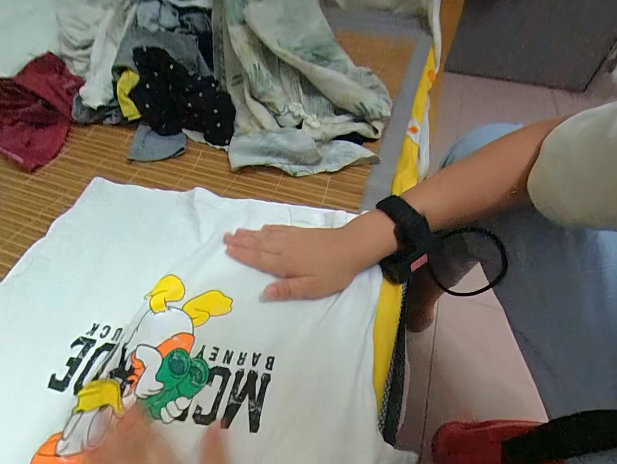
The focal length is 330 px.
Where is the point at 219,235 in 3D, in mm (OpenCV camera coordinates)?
(-110, 4, 409)

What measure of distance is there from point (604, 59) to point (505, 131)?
5.358ft

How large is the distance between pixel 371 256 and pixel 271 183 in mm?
198

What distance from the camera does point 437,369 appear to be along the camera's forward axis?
28.55 inches

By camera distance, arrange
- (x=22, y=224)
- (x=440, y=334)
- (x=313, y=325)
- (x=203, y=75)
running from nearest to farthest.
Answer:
1. (x=313, y=325)
2. (x=22, y=224)
3. (x=203, y=75)
4. (x=440, y=334)

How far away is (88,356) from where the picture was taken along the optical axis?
31.4cm

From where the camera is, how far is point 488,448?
1.779 ft

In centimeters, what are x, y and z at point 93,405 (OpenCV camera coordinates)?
(-18.2, 14.7, 28.1)

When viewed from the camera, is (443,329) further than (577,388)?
Yes

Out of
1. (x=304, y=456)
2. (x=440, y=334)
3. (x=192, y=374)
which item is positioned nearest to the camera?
(x=304, y=456)

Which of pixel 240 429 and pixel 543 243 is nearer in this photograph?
pixel 240 429

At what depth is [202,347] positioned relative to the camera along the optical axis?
322 mm

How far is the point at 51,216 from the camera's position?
431 mm

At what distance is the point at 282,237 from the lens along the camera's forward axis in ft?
1.296

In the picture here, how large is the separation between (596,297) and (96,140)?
692 mm

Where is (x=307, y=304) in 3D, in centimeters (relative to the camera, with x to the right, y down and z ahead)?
(-0.1, 7.7, 35.2)

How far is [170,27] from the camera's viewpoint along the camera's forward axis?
0.545 meters

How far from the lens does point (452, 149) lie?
0.435 meters

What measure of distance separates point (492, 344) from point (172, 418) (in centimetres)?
68.7

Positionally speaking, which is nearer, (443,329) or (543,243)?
(543,243)

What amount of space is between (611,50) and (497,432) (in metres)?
1.782

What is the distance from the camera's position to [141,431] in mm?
275

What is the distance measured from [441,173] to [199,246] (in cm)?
29.1
